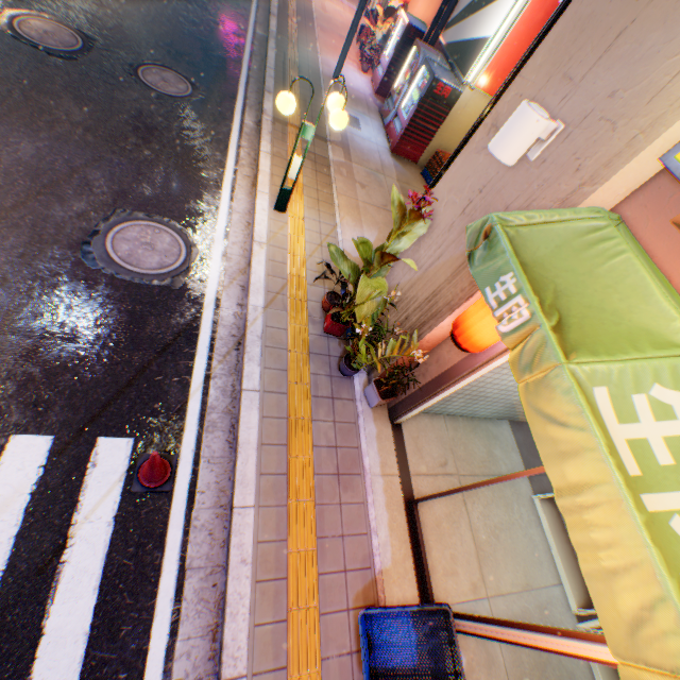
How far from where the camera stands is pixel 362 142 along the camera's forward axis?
9508 mm

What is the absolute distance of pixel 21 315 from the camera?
397 centimetres

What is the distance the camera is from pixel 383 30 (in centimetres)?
1153

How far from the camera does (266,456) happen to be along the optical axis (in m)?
4.10

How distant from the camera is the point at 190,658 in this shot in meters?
3.11

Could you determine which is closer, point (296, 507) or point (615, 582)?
point (615, 582)

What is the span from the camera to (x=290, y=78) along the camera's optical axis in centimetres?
968

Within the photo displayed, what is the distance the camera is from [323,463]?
14.3 feet

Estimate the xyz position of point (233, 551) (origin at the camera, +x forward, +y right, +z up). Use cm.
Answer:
(348, -109, -217)

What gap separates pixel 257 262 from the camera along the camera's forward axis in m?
5.62

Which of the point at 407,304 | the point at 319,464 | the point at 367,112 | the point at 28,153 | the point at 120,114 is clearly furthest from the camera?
the point at 367,112

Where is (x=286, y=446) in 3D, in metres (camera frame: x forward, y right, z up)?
(4.26, -0.67, -1.34)

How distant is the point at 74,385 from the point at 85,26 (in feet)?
27.5

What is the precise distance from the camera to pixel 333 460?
4.43 metres

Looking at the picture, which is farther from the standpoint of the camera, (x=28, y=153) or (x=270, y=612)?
(x=28, y=153)

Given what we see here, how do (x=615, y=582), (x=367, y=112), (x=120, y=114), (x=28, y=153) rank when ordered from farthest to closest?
(x=367, y=112) → (x=120, y=114) → (x=28, y=153) → (x=615, y=582)

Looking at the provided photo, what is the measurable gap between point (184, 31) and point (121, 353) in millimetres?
9641

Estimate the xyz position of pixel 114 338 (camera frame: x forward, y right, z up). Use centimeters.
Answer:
(427, -284, 2)

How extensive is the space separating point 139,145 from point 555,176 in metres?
6.72

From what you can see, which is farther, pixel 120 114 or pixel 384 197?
pixel 384 197

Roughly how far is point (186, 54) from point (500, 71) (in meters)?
7.72

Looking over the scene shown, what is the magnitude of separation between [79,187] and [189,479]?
185 inches

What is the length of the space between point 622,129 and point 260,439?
4.42 m
